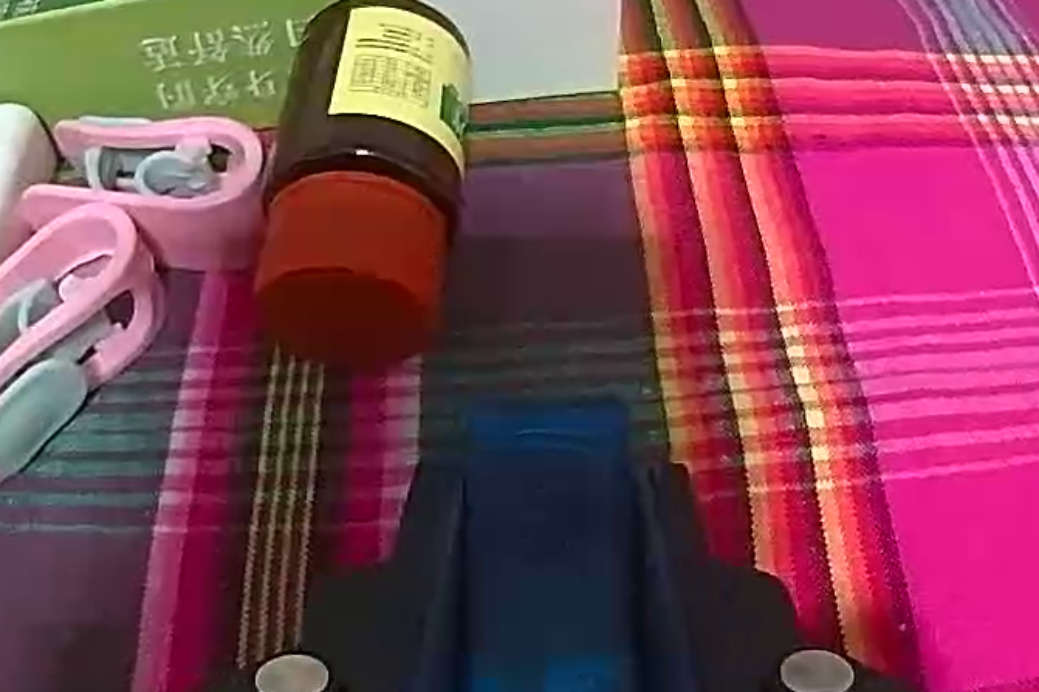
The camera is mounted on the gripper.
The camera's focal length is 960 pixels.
Is the red cap seen at <353, 246> closer to the image's right edge than to its left edge?
(a) yes
(b) no
(b) no
Imagine arms parked at each side of the frame. Which arm, right or left, would need to stretch more to reach the red cap seen at <353, 246>?
(a) left
(b) right
(b) right
